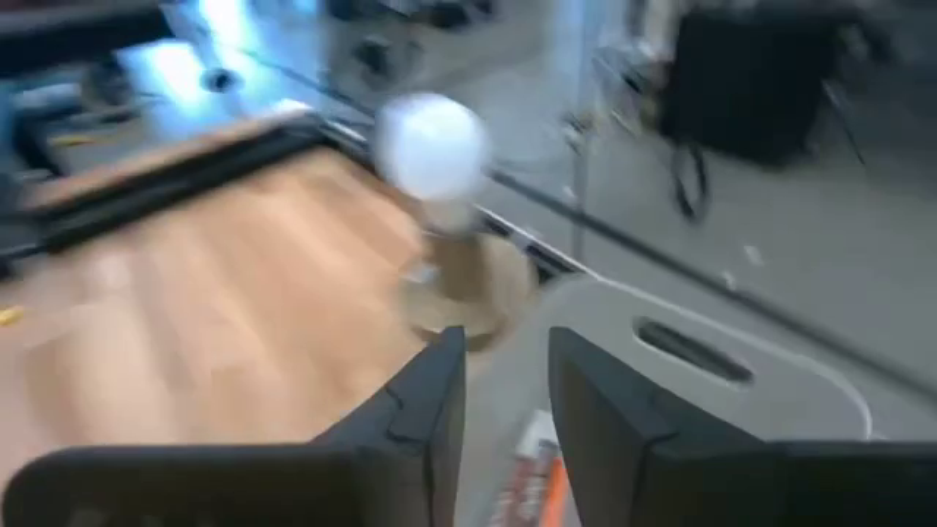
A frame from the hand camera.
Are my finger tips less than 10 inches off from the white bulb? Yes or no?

Yes.

